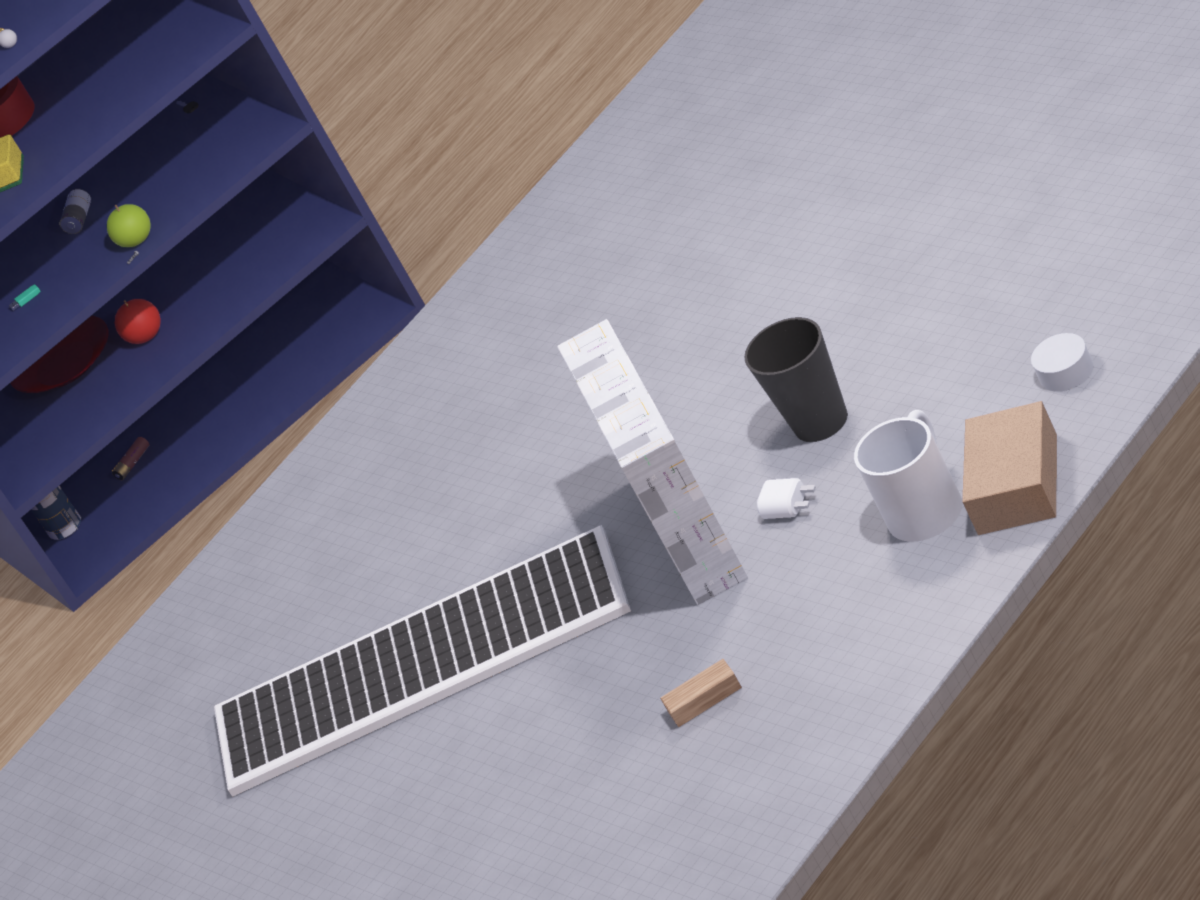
What's the distance from my viewpoint to the charger located at (783, 498)? Roughly is fine. Reply in plain English.
Answer:
The depth is 3.6 m.
Distance of the charger located at (783, 498) relative to the cylinder located at (1062, 362)? Roughly is fine. Reply in plain English.
Answer:
0.3 m
what depth is the keyboard located at (419, 660) at
Roughly is fine. Reply in plain English.
Answer:
Depth: 3.6 m.
Q: distance between the keyboard located at (419, 660) and the block located at (701, 692)? Roughly is fine. Reply in plain English.
Answer:
Somewhere around 0.3 m.
Report the depth value at the cylinder located at (1062, 362). Roughly is fine. Reply in plain English.
Answer:
Its depth is about 3.5 m.
what is distance of the block located at (701, 692) to the camera
Roughly is fine. Reply in plain English.
Answer:
About 3.4 m from the camera.
